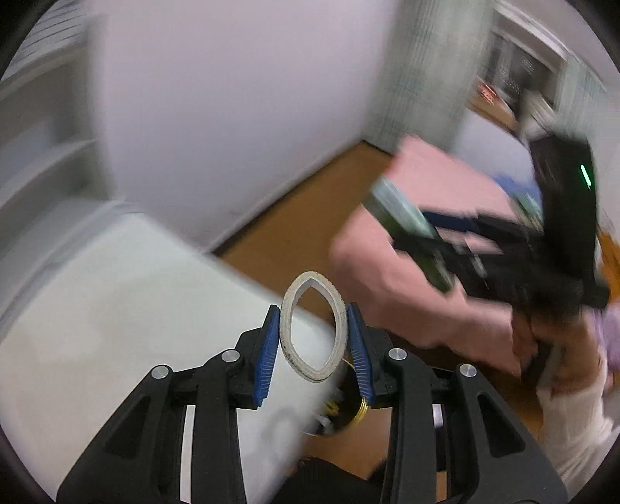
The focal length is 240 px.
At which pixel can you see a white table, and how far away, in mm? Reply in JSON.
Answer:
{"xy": [116, 330], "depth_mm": 272}

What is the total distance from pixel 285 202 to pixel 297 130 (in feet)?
1.71

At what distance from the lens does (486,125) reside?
1.80 metres

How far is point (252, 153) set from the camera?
1086 millimetres

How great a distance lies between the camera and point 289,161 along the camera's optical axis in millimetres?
1462

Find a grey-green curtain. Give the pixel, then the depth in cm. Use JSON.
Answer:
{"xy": [426, 70], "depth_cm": 173.3}

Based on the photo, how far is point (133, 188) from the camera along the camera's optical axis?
1.960 ft

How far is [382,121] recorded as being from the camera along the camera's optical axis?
2.39 meters

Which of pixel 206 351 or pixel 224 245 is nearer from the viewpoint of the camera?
pixel 206 351

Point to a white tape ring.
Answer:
(313, 328)

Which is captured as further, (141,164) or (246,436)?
(141,164)

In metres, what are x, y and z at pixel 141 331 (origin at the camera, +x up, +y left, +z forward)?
(-0.118, 0.258, 0.286)

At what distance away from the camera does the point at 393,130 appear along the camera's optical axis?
7.864 ft

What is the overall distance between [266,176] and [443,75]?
2232mm

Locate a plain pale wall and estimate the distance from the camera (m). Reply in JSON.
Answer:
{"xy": [233, 97], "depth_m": 0.757}

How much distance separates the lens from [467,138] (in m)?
2.03

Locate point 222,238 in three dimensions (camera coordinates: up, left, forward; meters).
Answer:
(0.090, 0.481, 1.253)

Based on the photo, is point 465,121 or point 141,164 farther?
point 465,121

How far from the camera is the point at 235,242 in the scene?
1305 mm

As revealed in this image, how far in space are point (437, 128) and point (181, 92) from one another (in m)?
2.61

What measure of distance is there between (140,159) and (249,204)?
78.6 centimetres
